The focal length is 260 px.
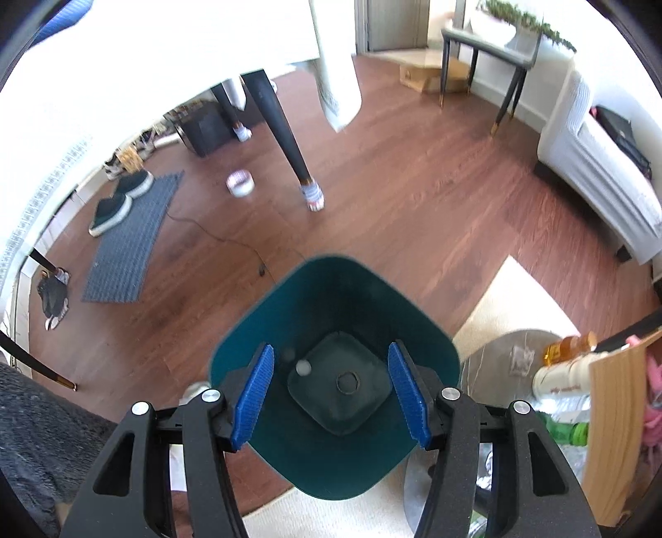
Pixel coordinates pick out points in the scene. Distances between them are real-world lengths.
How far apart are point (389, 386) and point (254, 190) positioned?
26.52 inches

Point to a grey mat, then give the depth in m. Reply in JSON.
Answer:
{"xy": [133, 231], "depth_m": 0.736}

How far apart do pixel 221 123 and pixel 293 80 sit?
2.483 feet

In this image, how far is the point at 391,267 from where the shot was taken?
0.601 meters

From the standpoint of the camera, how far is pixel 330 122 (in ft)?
1.287

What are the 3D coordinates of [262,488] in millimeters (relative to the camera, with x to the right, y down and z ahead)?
(-145, 450, 395)

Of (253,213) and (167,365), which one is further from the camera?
(253,213)

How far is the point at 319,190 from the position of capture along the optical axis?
2.152ft

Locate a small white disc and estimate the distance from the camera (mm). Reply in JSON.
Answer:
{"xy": [304, 367], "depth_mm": 502}

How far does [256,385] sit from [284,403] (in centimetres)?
41.0

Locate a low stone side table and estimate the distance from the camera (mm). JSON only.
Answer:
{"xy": [497, 364], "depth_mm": 354}

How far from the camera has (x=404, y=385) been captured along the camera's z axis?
0.089m

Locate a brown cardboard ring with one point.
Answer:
[240, 183]

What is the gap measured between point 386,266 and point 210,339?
1.508 feet

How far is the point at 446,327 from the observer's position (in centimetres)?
52.5

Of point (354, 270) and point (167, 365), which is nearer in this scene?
point (354, 270)

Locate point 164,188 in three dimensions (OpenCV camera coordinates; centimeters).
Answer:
(-67.4, -36.5, 82.2)

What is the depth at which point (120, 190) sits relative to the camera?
776 millimetres

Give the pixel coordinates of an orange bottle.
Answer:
(571, 346)

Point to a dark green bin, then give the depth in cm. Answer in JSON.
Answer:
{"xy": [331, 265], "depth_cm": 30.3}

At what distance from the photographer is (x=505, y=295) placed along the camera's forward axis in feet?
1.769

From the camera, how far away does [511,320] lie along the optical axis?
0.510 metres

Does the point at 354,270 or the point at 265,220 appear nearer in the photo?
the point at 354,270
